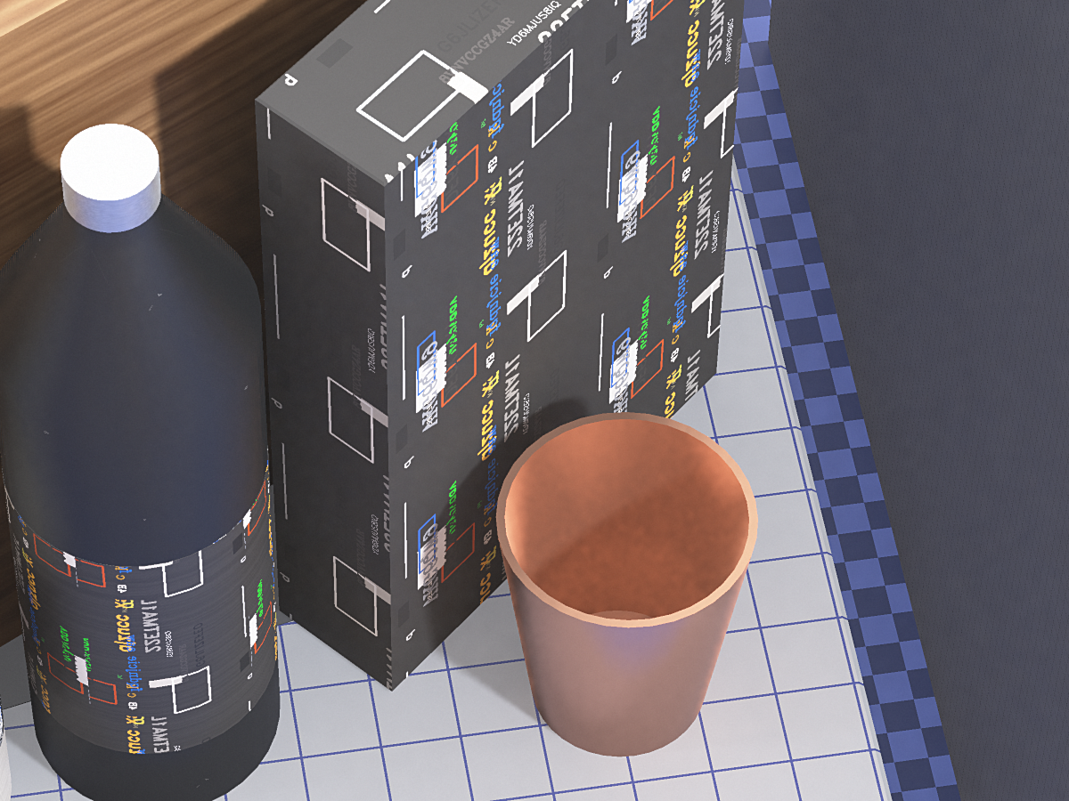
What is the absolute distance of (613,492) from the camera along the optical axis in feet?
5.758

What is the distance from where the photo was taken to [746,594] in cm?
181.0

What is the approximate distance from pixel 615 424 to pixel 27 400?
24.6 centimetres

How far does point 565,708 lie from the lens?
5.736ft

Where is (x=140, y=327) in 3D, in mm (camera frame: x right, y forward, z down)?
(-122, 1550, -23)

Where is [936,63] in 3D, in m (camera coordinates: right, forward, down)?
(0.198, 2.457, -0.166)

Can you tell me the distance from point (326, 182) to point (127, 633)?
184mm

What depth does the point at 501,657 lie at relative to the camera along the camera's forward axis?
179.3cm

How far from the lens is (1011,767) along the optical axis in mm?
2495

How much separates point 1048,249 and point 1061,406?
7.3cm

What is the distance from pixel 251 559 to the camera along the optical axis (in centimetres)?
166.3

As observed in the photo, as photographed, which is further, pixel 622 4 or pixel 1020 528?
pixel 1020 528

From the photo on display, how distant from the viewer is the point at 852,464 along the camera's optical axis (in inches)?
109.02

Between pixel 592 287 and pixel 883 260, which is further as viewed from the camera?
pixel 883 260

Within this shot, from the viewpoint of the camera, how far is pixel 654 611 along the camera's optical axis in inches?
70.73

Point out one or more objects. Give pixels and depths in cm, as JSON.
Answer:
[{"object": "cup", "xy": [625, 557], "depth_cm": 178.0}]

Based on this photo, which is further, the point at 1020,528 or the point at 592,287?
the point at 1020,528

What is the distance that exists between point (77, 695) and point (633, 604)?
21.6 cm
